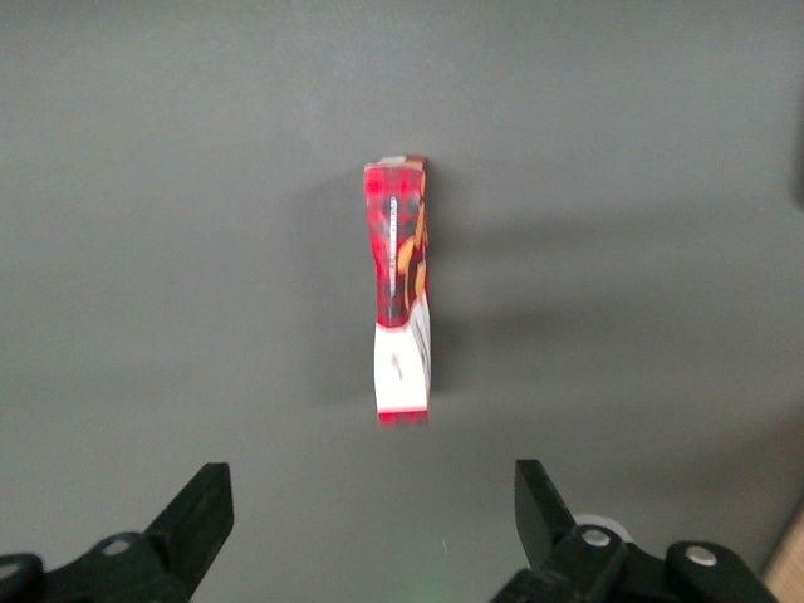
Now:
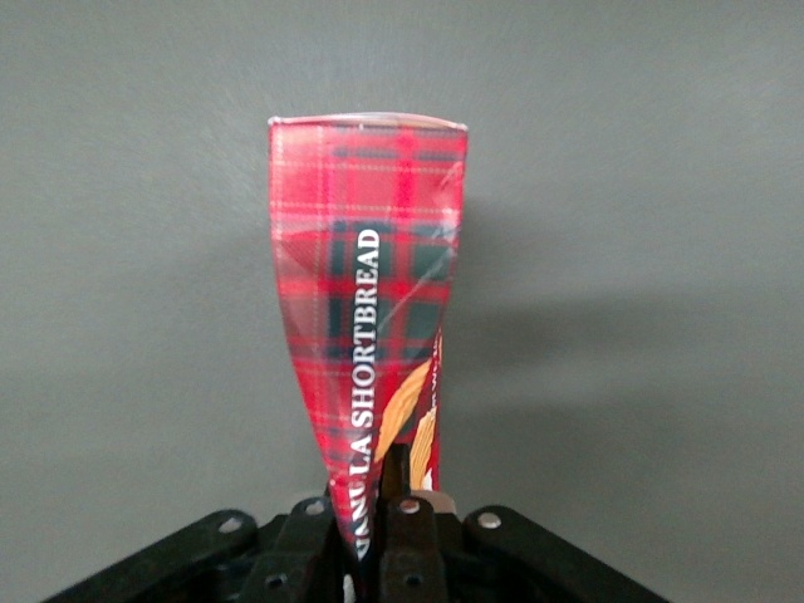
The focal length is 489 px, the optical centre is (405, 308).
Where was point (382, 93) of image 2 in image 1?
[397, 89]
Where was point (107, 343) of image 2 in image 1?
[249, 227]
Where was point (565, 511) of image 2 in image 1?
[493, 319]
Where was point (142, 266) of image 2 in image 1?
[267, 185]
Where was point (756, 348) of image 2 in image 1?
[597, 232]
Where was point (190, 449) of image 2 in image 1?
[294, 284]
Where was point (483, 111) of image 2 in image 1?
[452, 100]
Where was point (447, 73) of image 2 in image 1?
[433, 78]
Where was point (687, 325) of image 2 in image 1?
[561, 220]
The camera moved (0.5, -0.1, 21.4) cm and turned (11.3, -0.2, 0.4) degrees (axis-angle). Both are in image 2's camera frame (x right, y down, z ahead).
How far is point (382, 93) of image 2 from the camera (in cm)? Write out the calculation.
Same point in image 1: (397, 89)
Lens distortion: small
With the camera's turn undone = (397, 89) rotated by (-11.3, 0.2, -0.4) degrees = (398, 197)
Disparity in y = 197 - 93 = 104 px
Pixels from centre = 197 - 308 = -111 px
Depth = (focal length · move down - pixels from centre · move ahead) / disparity = (489 · (-0.1) - (-111) · 21.4) / 104 = (-48.9 - (-2375.4)) / 104 = 2326.5 / 104 = 22.4 cm
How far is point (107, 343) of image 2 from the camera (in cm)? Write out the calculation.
Same point in image 1: (249, 227)
Lens distortion: small
With the camera's turn undone = (249, 227) rotated by (-11.3, 0.2, -0.4) degrees = (253, 325)
Disparity in x = 253 - 107 = 146 px
Pixels from centre = 253 - 405 = -152 px
Depth = (focal length · move right - pixels from centre · move ahead) / disparity = (489 · 0.5 - (-152) · 21.4) / 146 = (244.5 - (-3252.8)) / 146 = 3497.3 / 146 = 24.0 cm
